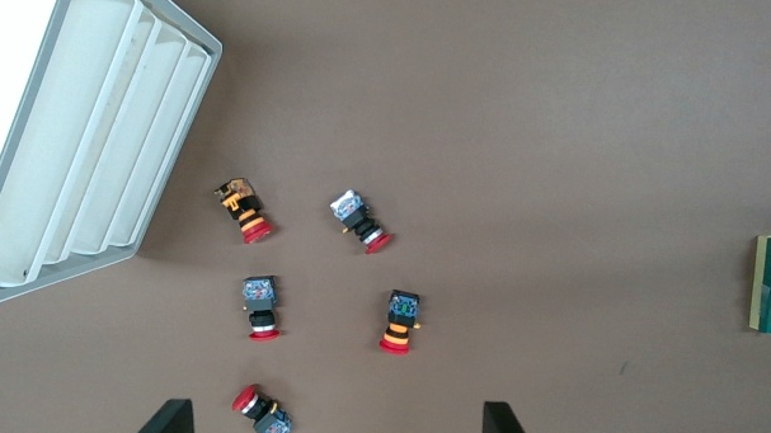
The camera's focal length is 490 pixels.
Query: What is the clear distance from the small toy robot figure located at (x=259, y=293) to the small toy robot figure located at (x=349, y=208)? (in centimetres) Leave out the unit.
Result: 10.9
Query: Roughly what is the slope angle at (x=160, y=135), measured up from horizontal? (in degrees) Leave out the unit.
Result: 89
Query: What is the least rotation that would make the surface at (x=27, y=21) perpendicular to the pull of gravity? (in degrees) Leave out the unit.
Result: 2
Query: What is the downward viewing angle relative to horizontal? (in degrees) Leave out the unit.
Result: 85
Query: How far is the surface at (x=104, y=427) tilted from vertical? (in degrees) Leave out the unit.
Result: 90
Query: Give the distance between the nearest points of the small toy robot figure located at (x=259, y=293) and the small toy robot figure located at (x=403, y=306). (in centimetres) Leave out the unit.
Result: 12.9
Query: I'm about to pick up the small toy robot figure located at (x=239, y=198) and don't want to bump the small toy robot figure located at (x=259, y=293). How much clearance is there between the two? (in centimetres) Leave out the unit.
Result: 4.4
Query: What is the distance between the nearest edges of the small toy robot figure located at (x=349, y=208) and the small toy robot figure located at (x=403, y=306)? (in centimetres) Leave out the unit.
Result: 5.4
